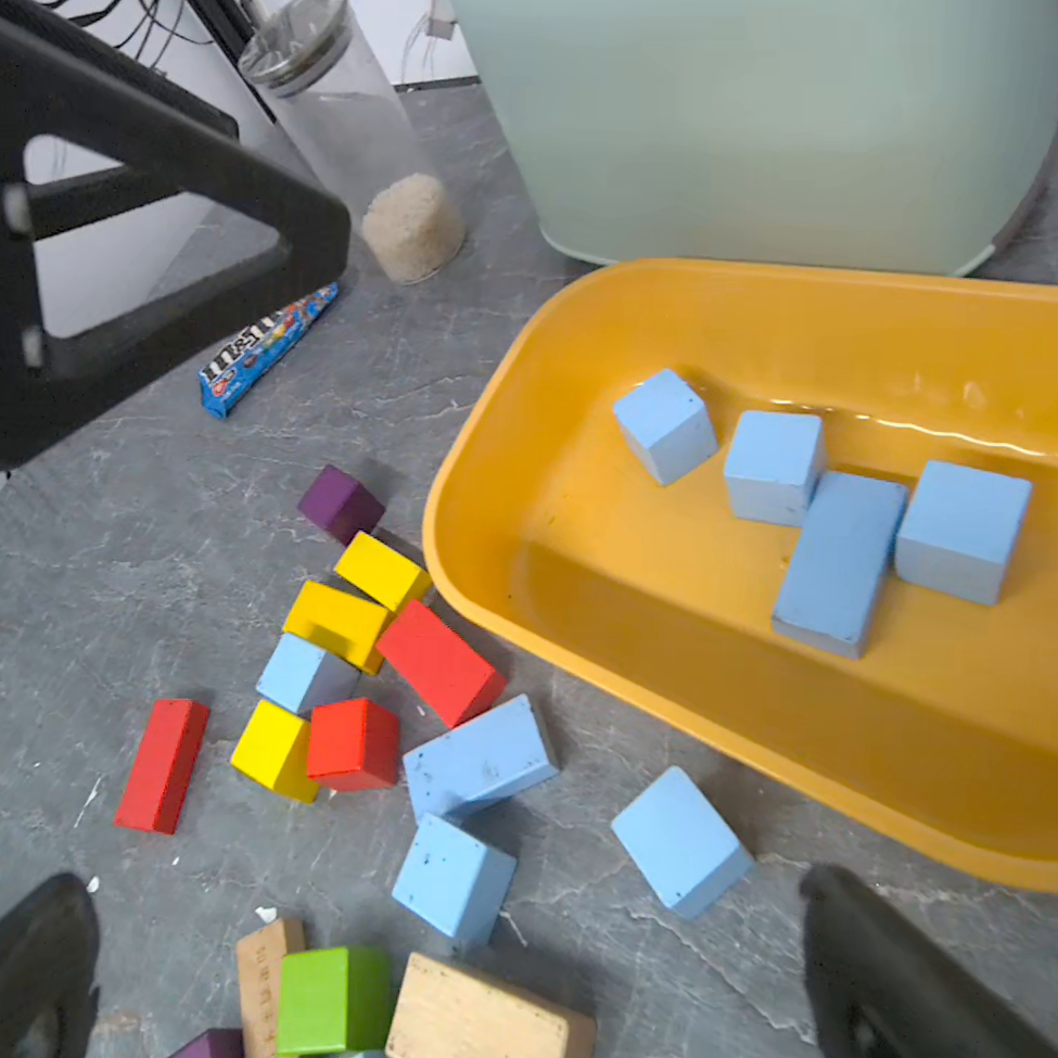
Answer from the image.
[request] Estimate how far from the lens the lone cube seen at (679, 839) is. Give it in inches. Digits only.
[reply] 9.1
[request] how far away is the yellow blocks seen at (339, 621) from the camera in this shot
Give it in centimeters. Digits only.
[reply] 36.3
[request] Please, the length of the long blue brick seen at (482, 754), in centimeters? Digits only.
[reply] 6.0
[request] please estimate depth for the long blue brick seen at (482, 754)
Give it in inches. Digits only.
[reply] 11.5
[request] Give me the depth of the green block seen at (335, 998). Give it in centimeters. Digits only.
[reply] 25.7
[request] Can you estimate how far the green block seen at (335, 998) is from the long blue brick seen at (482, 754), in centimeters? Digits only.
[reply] 9.4
